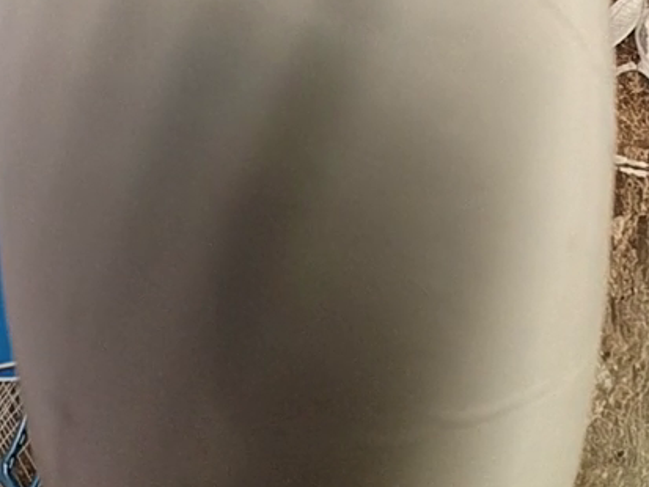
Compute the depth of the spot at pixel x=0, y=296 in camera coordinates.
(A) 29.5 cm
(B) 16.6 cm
(A)
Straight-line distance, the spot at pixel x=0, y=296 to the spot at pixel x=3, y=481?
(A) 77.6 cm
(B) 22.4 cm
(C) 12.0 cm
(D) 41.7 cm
(C)
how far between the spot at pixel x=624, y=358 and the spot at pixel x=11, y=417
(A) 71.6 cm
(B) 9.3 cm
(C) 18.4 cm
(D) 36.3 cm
(D)
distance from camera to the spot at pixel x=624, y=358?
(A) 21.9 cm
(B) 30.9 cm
(A)
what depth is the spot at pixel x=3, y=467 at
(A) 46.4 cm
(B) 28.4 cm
(B)
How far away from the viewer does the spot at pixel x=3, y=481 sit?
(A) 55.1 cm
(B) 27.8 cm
(B)
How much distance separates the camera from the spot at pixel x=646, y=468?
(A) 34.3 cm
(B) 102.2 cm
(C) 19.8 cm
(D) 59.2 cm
(C)
